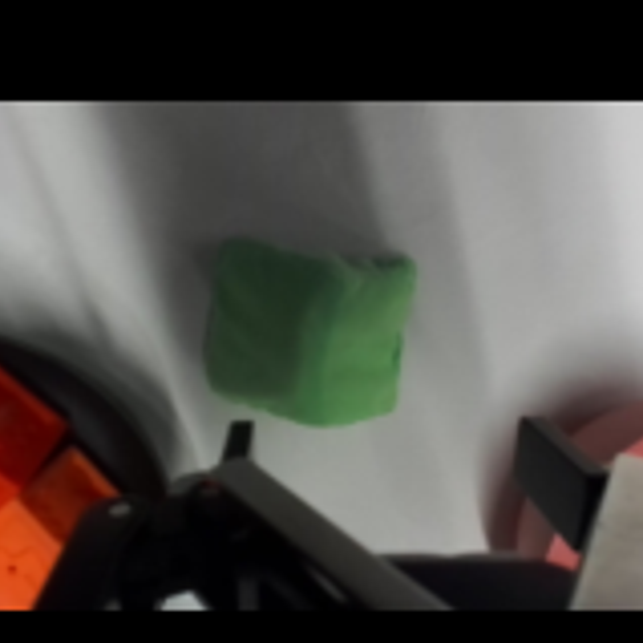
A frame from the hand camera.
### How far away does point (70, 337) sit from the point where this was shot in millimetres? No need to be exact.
approximately 235 millimeters

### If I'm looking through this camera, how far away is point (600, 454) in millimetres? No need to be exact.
approximately 223 millimeters

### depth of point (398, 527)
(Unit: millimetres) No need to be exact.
approximately 271 millimeters

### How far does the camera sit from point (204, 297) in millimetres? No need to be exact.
approximately 240 millimeters

